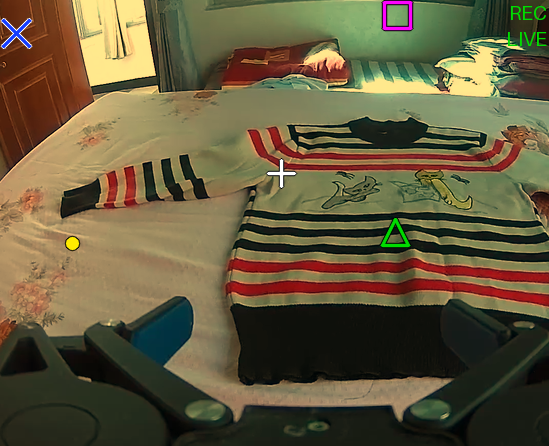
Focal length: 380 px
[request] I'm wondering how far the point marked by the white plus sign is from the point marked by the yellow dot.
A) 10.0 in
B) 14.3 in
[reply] B
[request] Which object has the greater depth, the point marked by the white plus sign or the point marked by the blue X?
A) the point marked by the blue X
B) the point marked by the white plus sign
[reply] A
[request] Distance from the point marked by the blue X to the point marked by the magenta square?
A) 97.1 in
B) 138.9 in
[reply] A
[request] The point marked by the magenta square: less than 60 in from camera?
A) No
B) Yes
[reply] A
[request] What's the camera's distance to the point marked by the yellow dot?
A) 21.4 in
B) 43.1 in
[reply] A
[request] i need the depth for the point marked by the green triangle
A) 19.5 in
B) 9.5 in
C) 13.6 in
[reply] A
